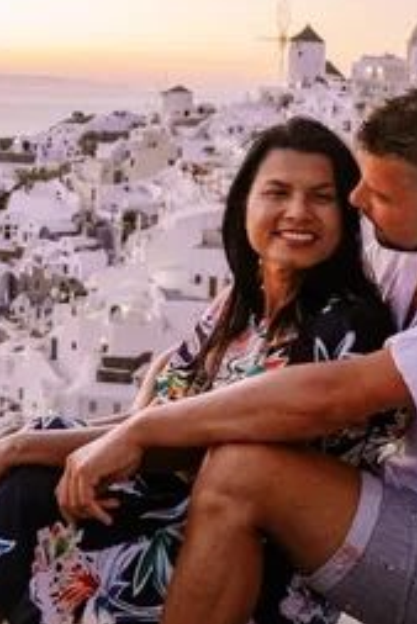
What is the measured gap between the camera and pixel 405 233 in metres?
1.82

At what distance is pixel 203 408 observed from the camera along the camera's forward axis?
1.72 m

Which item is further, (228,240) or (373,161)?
(228,240)

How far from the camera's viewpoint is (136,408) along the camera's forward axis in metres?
2.16

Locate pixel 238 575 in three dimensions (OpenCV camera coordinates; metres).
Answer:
(0.05, 0.40, 1.65)

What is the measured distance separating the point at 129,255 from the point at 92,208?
8575 millimetres

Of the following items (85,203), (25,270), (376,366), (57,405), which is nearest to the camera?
(376,366)

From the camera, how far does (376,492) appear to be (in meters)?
1.75

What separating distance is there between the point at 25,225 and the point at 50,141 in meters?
17.9

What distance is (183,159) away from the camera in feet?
117

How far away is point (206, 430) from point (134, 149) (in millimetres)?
37197

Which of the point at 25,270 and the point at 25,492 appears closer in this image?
the point at 25,492

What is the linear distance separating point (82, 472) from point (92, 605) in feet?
0.78

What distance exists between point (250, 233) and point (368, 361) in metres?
0.49

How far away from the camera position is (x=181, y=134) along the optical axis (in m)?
40.2

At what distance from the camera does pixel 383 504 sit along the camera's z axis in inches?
68.8

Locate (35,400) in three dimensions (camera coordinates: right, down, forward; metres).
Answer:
(-2.94, 1.46, 17.81)

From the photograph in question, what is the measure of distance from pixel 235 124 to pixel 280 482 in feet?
124

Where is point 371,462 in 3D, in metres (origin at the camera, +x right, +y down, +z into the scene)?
(0.30, 0.27, 1.92)

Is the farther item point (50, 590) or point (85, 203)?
point (85, 203)

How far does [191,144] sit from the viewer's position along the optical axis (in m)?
37.2

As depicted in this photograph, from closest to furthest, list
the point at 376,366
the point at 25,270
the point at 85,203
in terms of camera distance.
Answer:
1. the point at 376,366
2. the point at 25,270
3. the point at 85,203

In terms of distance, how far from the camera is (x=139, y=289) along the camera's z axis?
69.8 feet
